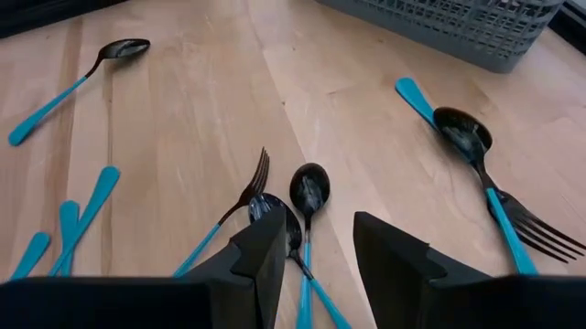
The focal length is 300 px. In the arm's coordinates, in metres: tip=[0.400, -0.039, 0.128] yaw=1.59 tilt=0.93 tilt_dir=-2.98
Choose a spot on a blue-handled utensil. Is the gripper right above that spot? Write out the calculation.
Blue-handled utensil: pixel (39, 242)
Where the gripper would land: (341, 284)
Error right in the image ~ -0.268 m
Error up in the image ~ 0.038 m
Image right, in the arm's axes = (cos(yaw), sin(yaw)) = (cos(1.59), sin(1.59)) = (-0.019, 1.000)
Image up, in the arm's axes = (-sin(yaw), cos(yaw)) = (-1.000, -0.019)
Move = error right * image right + error up * image up = -0.268 * (-0.019, 1.000) + 0.038 * (-1.000, -0.019) = (-0.033, -0.269) m
Goal = tip + move = (0.400, -0.039) + (-0.033, -0.269) = (0.367, -0.308) m
Length of the move = sqrt((-0.033)**2 + (-0.269)**2) = 0.271 m
Lined up (within 0.02 m)? 0.271 >= 0.02, so no
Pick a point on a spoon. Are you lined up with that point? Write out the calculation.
Spoon: pixel (129, 47)
Where the gripper would land: (341, 284)
Error right in the image ~ -0.246 m
Error up in the image ~ 0.286 m
Image right, in the arm's axes = (cos(yaw), sin(yaw)) = (cos(1.59), sin(1.59)) = (-0.019, 1.000)
Image up, in the arm's axes = (-sin(yaw), cos(yaw)) = (-1.000, -0.019)
Move = error right * image right + error up * image up = -0.246 * (-0.019, 1.000) + 0.286 * (-1.000, -0.019) = (-0.281, -0.251) m
Goal = tip + move = (0.400, -0.039) + (-0.281, -0.251) = (0.119, -0.290) m
Length of the move = sqrt((-0.281)**2 + (-0.251)**2) = 0.377 m
Lined up (within 0.02 m)? 0.377 >= 0.02, so no
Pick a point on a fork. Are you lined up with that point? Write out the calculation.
Fork: pixel (261, 177)
Where the gripper would land: (341, 284)
Error right in the image ~ -0.065 m
Error up in the image ~ 0.092 m
Image right, in the arm's axes = (cos(yaw), sin(yaw)) = (cos(1.59), sin(1.59)) = (-0.019, 1.000)
Image up, in the arm's axes = (-sin(yaw), cos(yaw)) = (-1.000, -0.019)
Move = error right * image right + error up * image up = -0.065 * (-0.019, 1.000) + 0.092 * (-1.000, -0.019) = (-0.091, -0.067) m
Goal = tip + move = (0.400, -0.039) + (-0.091, -0.067) = (0.309, -0.106) m
Length of the move = sqrt((-0.091)**2 + (-0.067)**2) = 0.113 m
Lined up (within 0.02 m)? 0.113 >= 0.02, so no
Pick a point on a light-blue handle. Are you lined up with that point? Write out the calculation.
Light-blue handle: pixel (23, 129)
Where the gripper would land: (341, 284)
Error right in the image ~ -0.349 m
Error up in the image ~ 0.171 m
Image right, in the arm's axes = (cos(yaw), sin(yaw)) = (cos(1.59), sin(1.59)) = (-0.019, 1.000)
Image up, in the arm's axes = (-sin(yaw), cos(yaw)) = (-1.000, -0.019)
Move = error right * image right + error up * image up = -0.349 * (-0.019, 1.000) + 0.171 * (-1.000, -0.019) = (-0.164, -0.352) m
Goal = tip + move = (0.400, -0.039) + (-0.164, -0.352) = (0.236, -0.391) m
Length of the move = sqrt((-0.164)**2 + (-0.352)**2) = 0.388 m
Lined up (within 0.02 m)? 0.388 >= 0.02, so no
